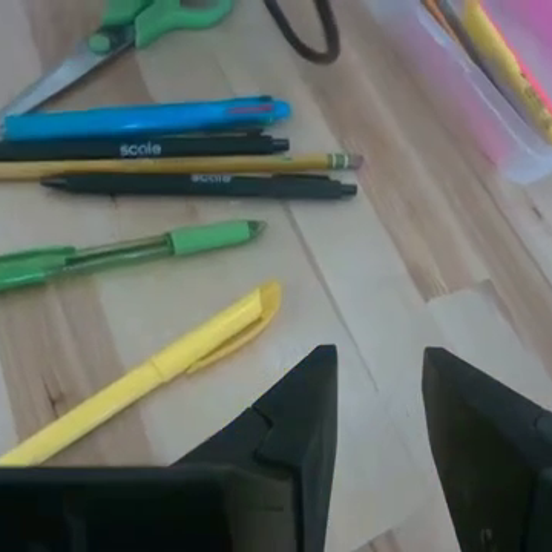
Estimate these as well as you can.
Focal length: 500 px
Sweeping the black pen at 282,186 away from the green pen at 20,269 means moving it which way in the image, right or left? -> right
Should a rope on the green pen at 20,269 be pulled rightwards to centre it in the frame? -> yes
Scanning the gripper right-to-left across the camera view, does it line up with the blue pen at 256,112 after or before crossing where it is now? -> after
